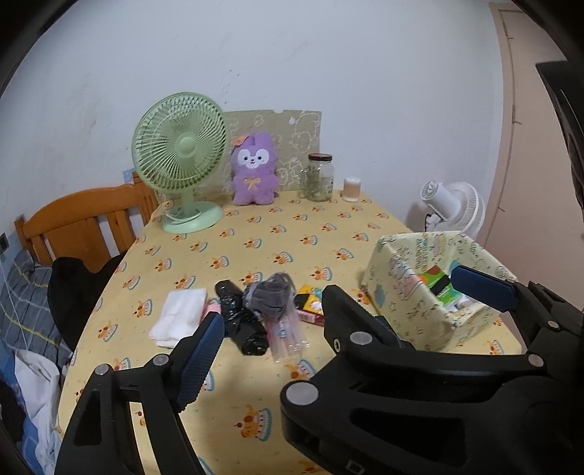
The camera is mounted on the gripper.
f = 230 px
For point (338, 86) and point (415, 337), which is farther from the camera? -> Point (338, 86)
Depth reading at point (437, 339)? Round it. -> 18 centimeters
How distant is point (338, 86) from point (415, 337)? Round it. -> 73 centimeters
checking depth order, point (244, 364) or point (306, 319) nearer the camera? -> Point (244, 364)
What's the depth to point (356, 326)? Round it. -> 8 centimeters
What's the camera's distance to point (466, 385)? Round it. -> 4 centimeters
